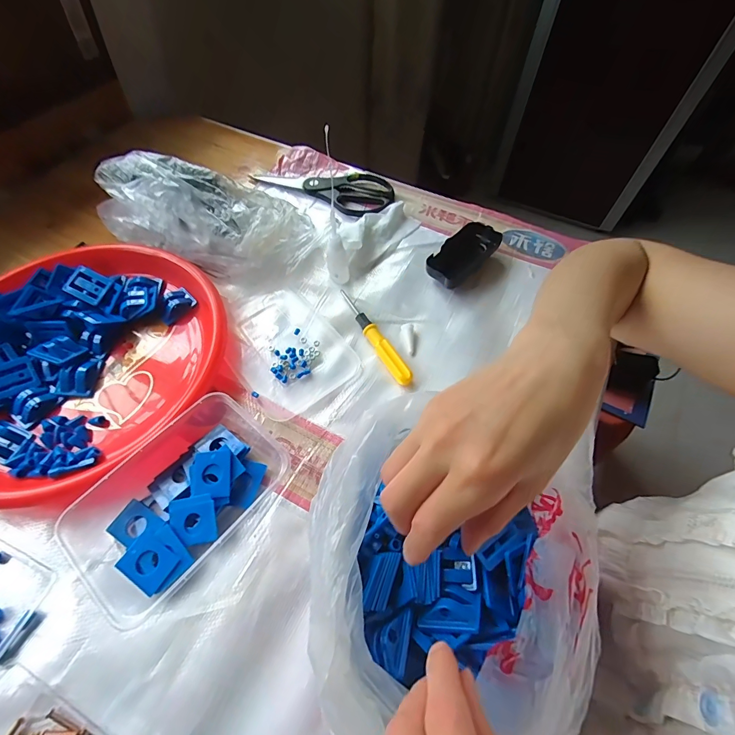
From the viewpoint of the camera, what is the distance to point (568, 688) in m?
0.215

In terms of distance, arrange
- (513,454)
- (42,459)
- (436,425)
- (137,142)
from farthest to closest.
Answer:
(137,142) > (42,459) > (436,425) > (513,454)

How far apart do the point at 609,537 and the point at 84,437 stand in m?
0.497

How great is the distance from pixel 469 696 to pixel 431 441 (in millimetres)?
112

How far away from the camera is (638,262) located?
32.7 centimetres

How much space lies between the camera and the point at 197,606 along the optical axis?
0.298 metres

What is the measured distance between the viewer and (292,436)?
0.372 meters

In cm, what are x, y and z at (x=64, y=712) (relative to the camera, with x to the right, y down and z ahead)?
(-21.5, 24.5, 26.5)

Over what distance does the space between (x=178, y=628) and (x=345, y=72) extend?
1592mm

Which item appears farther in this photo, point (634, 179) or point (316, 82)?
point (634, 179)

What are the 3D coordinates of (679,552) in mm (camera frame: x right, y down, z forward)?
(220, 130, 263)

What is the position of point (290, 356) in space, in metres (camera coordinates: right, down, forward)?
(-0.084, -0.013, 0.409)

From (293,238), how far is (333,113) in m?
1.354

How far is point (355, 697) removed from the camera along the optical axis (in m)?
0.204

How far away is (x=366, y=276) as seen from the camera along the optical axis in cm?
48.0

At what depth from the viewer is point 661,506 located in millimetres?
326

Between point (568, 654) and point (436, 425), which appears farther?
point (568, 654)

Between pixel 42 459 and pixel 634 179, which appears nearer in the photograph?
pixel 42 459

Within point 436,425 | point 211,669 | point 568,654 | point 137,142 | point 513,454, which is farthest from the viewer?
point 137,142

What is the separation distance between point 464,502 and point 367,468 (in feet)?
0.294

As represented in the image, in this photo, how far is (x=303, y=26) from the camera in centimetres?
114.8

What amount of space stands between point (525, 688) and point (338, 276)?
411 millimetres

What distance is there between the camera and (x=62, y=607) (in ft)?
0.982
